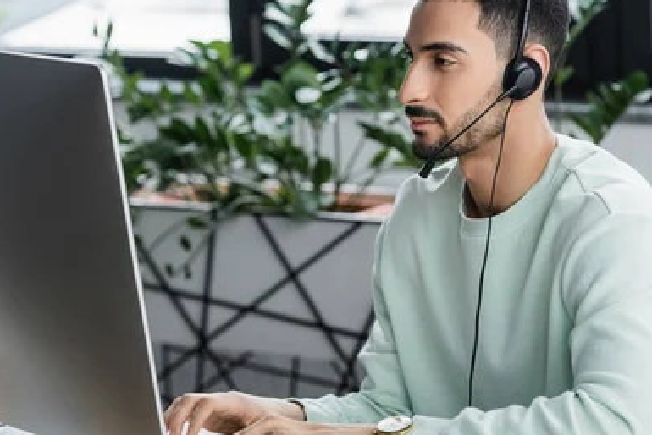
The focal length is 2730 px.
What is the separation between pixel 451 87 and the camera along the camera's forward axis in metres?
3.07

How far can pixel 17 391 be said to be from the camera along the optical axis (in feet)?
9.14

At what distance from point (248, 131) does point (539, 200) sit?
234 cm

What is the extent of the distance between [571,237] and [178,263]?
8.57ft

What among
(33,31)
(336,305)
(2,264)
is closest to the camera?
(2,264)

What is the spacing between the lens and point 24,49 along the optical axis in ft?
24.1

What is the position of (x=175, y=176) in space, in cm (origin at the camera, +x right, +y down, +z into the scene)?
(-31, -8, 564)

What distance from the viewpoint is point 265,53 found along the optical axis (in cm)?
651

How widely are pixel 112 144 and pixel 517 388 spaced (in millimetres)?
859

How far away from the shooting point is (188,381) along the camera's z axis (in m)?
5.68

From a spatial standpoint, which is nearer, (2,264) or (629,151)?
(2,264)

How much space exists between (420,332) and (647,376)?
54 centimetres

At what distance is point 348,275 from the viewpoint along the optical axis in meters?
5.10

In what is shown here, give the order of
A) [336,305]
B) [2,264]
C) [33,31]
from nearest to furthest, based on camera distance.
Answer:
[2,264], [336,305], [33,31]

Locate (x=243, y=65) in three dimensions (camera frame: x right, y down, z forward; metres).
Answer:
(-0.19, -0.34, 6.11)

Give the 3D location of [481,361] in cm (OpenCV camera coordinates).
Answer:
(18, 17, 315)

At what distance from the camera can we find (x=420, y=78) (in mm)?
3068

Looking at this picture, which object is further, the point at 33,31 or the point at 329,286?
the point at 33,31

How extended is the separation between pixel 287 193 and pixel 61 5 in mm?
2127

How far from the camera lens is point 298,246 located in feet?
17.0

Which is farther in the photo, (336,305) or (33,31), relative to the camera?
(33,31)

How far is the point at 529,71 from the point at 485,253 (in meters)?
0.22

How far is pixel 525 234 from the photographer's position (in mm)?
3094
